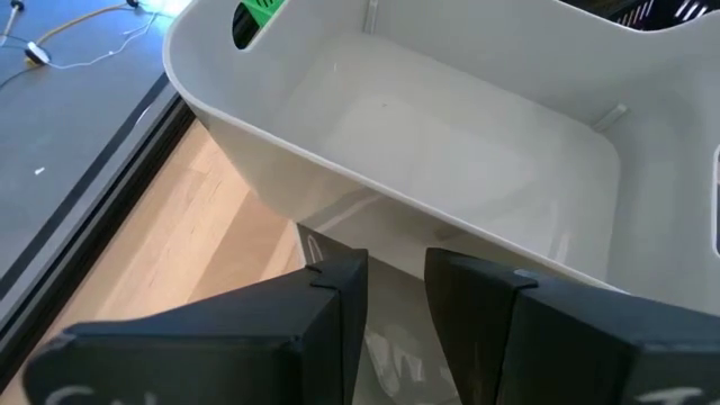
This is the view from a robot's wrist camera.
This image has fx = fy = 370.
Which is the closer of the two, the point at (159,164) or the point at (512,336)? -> point at (512,336)
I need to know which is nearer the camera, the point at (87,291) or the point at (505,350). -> point at (505,350)
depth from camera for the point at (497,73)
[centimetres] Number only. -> 22.1
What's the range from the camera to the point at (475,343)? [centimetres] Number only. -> 7.3
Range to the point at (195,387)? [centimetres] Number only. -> 3.6
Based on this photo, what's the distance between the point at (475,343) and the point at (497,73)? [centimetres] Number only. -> 19.3
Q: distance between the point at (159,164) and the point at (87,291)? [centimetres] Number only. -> 12.8
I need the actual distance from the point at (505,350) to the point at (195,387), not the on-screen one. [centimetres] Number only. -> 4.9
